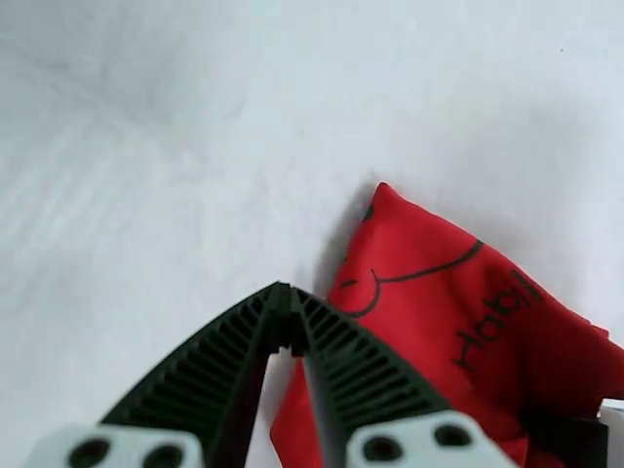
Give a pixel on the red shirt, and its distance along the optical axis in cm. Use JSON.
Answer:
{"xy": [439, 303], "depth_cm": 21.6}

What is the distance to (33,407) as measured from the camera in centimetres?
18.6

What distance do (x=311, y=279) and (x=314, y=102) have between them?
0.082 metres

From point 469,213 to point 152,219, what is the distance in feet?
0.501

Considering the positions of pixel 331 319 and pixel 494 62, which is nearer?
pixel 331 319

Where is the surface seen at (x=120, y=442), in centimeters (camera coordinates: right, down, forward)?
(-3.1, 3.4, 7.2)

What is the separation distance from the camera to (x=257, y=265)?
7.97 inches

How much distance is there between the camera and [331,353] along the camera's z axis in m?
0.099

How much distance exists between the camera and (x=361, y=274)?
203mm

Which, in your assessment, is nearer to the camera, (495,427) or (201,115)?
(201,115)

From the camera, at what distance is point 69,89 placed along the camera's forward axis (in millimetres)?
179

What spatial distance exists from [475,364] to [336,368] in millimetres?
157

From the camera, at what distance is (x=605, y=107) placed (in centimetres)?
23.8

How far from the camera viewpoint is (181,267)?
195 mm

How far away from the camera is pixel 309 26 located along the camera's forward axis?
0.651 feet

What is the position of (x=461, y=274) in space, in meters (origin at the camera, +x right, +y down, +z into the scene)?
(0.072, 0.020, 0.213)

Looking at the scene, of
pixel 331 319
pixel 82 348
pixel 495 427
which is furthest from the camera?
pixel 495 427

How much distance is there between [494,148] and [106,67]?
7.24 inches
